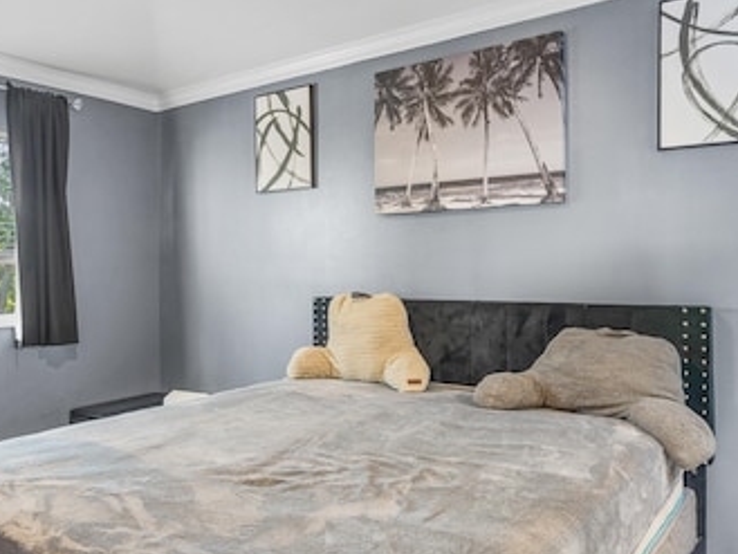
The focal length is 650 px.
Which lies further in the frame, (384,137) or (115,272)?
(115,272)

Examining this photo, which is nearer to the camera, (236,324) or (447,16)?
(447,16)

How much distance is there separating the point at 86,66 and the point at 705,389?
3.65m

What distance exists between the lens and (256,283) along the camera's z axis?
4056 millimetres

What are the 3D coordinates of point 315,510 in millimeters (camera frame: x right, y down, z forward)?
(-121, 520, 1457)

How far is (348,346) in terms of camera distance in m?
3.11

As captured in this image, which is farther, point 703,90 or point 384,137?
point 384,137

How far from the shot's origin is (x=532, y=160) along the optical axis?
293 centimetres

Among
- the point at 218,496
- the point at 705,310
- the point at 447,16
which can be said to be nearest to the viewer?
the point at 218,496

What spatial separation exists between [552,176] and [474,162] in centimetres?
39

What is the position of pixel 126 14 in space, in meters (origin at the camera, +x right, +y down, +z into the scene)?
(-1.16, -1.26, 3.05)

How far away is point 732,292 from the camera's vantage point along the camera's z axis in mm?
2491

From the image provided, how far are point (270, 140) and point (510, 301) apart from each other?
1805mm

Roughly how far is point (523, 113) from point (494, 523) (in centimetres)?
208

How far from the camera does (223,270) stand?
4.23m

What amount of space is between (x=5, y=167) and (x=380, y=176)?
2.20 metres

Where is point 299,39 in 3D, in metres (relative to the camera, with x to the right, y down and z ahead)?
(-0.37, -1.26, 3.38)

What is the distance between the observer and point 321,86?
145 inches

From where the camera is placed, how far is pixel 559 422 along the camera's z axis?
7.19 feet

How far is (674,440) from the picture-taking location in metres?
2.12

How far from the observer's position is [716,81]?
2.48m

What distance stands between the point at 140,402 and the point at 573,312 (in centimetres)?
268

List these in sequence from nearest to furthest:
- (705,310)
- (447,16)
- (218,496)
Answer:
(218,496)
(705,310)
(447,16)
